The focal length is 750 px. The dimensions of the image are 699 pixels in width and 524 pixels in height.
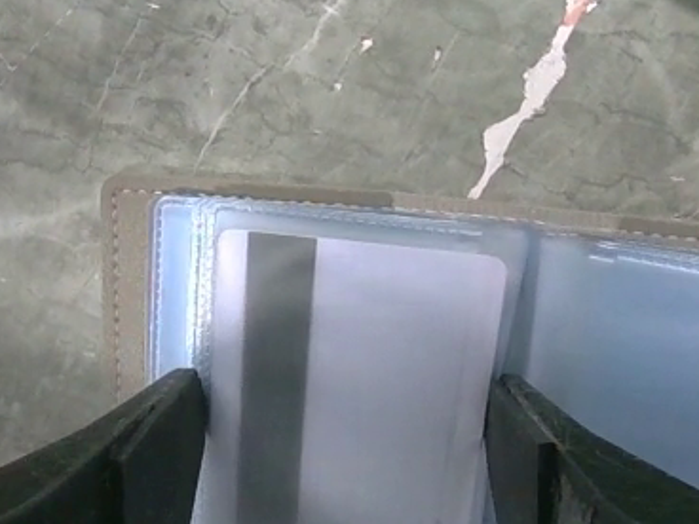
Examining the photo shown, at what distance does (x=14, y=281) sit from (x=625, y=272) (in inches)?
5.00

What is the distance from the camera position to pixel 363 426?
14.8cm

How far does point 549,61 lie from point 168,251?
82 millimetres

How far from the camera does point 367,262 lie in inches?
5.54

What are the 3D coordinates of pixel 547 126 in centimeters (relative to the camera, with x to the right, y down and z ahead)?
(3.8, -2.6, 14.1)

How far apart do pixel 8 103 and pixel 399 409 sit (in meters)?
0.101

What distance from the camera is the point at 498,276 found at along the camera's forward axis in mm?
138

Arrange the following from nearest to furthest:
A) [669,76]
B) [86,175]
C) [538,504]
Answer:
[538,504]
[669,76]
[86,175]

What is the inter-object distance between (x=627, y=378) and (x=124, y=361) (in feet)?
0.345

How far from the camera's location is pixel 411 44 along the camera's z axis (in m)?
0.142

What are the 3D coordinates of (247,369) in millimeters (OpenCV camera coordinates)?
(-20, 21, 148)

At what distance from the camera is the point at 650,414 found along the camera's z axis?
0.454 ft

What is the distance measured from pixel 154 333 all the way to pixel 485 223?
7.2 centimetres

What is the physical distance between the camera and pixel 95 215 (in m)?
0.158

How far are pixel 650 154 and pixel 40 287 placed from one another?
12.9 cm

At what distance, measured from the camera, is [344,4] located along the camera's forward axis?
0.465 feet

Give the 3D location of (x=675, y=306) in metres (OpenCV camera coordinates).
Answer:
(0.060, 0.008, 0.134)

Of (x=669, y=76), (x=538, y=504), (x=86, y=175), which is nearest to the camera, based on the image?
(x=538, y=504)

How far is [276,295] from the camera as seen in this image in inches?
5.68

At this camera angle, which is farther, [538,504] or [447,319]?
[447,319]

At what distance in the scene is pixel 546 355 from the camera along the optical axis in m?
0.141

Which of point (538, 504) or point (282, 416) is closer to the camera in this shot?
point (538, 504)

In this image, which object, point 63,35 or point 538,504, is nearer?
point 538,504
